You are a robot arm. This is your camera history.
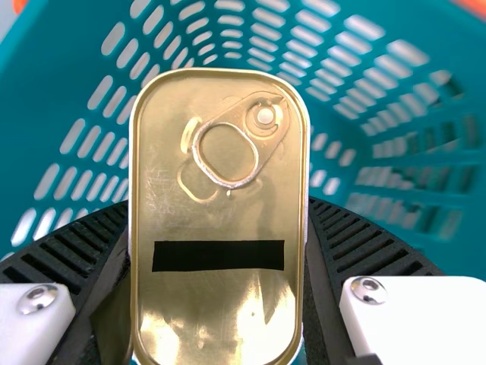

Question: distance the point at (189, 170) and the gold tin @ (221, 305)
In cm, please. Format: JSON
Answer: {"estimate_cm": 4.5}

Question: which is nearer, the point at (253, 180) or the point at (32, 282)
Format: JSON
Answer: {"estimate": "point at (32, 282)"}

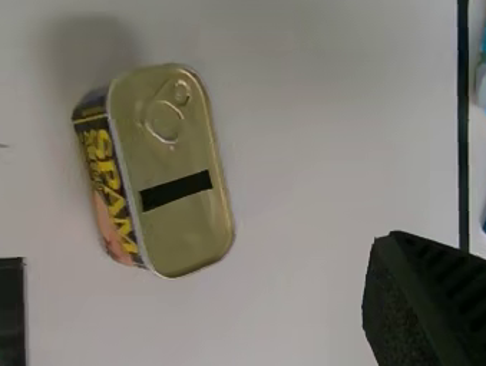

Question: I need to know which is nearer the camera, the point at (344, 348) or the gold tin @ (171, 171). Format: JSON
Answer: {"estimate": "gold tin @ (171, 171)"}

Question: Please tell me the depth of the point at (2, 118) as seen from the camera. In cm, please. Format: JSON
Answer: {"estimate_cm": 25.7}

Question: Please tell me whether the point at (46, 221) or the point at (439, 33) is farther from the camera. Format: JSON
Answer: {"estimate": "point at (439, 33)"}

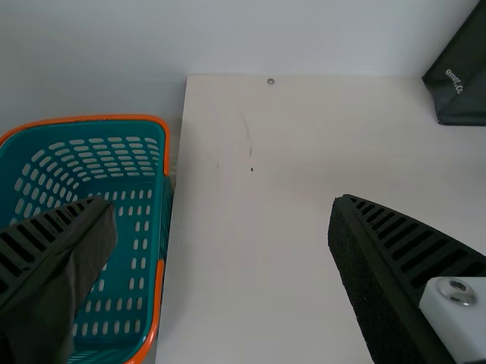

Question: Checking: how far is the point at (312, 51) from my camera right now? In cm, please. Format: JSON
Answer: {"estimate_cm": 56.0}

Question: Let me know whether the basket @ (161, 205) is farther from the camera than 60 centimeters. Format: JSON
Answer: {"estimate": false}

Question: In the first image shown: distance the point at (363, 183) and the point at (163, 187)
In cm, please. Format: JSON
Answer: {"estimate_cm": 24.3}

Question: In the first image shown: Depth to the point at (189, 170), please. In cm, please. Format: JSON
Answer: {"estimate_cm": 9.6}

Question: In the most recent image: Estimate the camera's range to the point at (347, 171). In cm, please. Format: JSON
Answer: {"estimate_cm": 50.5}

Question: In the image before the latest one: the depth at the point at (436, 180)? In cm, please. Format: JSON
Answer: {"estimate_cm": 47.6}

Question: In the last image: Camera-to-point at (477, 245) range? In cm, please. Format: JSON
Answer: {"estimate_cm": 44.7}

